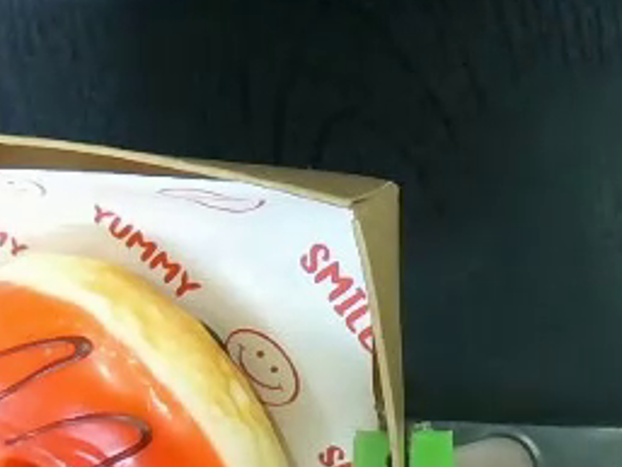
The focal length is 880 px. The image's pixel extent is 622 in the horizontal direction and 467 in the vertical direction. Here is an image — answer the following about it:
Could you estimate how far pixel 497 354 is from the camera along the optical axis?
259 mm

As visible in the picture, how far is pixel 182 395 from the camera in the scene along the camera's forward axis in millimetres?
138

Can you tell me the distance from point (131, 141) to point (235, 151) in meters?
0.03

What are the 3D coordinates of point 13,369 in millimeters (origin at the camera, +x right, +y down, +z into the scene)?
(-52, 23, 146)

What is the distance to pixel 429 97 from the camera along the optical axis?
0.23 meters

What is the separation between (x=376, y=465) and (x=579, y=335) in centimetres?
13.8

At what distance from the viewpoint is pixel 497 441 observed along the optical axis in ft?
0.90

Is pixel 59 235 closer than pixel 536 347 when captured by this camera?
Yes

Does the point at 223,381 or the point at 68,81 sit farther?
the point at 68,81

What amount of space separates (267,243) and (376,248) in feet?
0.06

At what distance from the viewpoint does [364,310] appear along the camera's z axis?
5.52 inches

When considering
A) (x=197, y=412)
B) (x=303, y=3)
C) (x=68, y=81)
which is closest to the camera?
(x=197, y=412)

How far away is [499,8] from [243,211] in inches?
4.12

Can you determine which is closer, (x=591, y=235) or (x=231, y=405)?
(x=231, y=405)

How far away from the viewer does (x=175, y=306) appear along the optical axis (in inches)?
5.77

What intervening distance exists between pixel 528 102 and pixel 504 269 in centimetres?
5.1

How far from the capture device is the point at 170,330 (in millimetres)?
142

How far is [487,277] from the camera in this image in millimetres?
247

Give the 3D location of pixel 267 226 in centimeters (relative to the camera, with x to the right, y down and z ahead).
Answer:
(-0.7, -0.1, 13.8)

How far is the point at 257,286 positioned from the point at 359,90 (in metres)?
0.10

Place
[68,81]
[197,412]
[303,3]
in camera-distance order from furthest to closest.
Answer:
[68,81], [303,3], [197,412]

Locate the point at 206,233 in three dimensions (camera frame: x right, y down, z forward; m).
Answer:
(-0.017, 0.000, 0.142)

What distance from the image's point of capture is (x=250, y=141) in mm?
244
